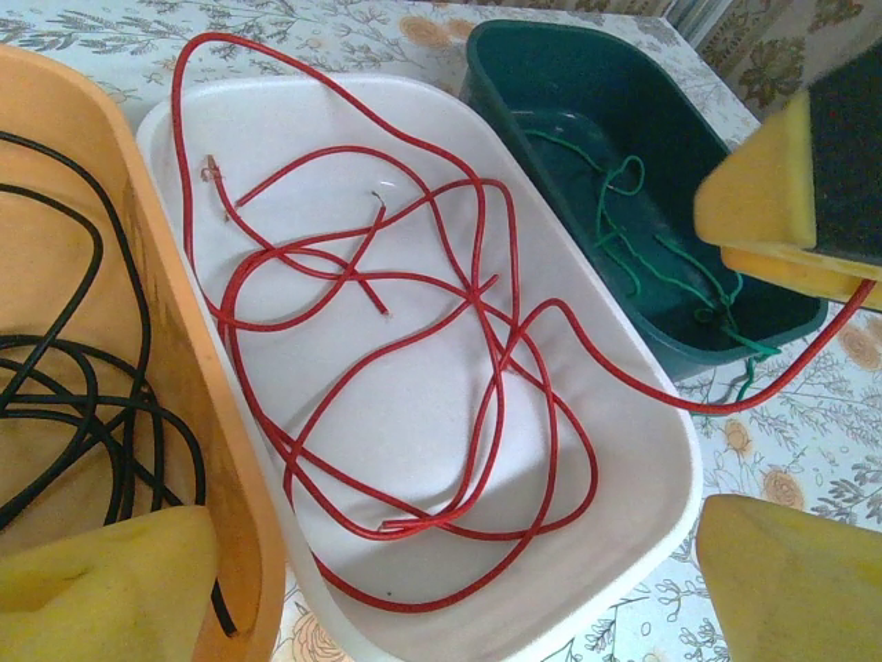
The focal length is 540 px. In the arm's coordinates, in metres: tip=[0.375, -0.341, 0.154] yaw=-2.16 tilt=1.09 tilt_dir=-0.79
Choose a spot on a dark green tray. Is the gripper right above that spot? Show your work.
Dark green tray: at (573, 83)
Spot straight below the gripper: (331, 616)
Error right in the picture ≈ 0.132 m
Error up in the picture ≈ 0.347 m
Picture right, in the arm's axes = (cos(yaw), sin(yaw)) = (cos(-2.16), sin(-2.16)) = (-0.556, -0.831)
Picture up, in the arm's axes = (-sin(yaw), cos(yaw)) = (0.831, -0.556)
Move = error right × picture right + error up × picture up = 0.132 × (-0.556, -0.831) + 0.347 × (0.831, -0.556) = (0.215, -0.303) m
New position = tip + move = (0.375, -0.341) + (0.215, -0.303) = (0.590, -0.644) m
Distance to move = √(0.215² + (-0.303)²) = 0.372 m
Lined up (within 0.02 m)? 0.372 ≥ 0.02, so no
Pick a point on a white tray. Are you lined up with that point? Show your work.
White tray: at (396, 430)
Spot straight below the gripper: (331, 616)
Error right in the picture ≈ 0.020 m
Error up in the picture ≈ 0.074 m
Picture right, in the arm's axes = (cos(yaw), sin(yaw)) = (cos(-2.16), sin(-2.16)) = (-0.556, -0.831)
Picture up, in the arm's axes = (-sin(yaw), cos(yaw)) = (0.831, -0.556)
Move = error right × picture right + error up × picture up = 0.020 × (-0.556, -0.831) + 0.074 × (0.831, -0.556) = (0.050, -0.058) m
New position = tip + move = (0.375, -0.341) + (0.050, -0.058) = (0.425, -0.399) m
Distance to move = √(0.050² + (-0.058)²) = 0.077 m
Lined up (within 0.02 m)? 0.077 ≥ 0.02, so no
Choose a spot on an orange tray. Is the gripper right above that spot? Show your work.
Orange tray: at (50, 104)
Spot straight below the gripper: (331, 616)
Error right in the picture ≈ -0.132 m
Error up in the picture ≈ 0.157 m
Picture right, in the arm's axes = (cos(yaw), sin(yaw)) = (cos(-2.16), sin(-2.16)) = (-0.556, -0.831)
Picture up, in the arm's axes = (-sin(yaw), cos(yaw)) = (0.831, -0.556)
Move = error right × picture right + error up × picture up = -0.132 × (-0.556, -0.831) + 0.157 × (0.831, -0.556) = (0.204, 0.022) m
New position = tip + move = (0.375, -0.341) + (0.204, 0.022) = (0.579, -0.319) m
Distance to move = √(0.204² + 0.022²) = 0.205 m
Lined up (within 0.02 m)? 0.205 ≥ 0.02, so no
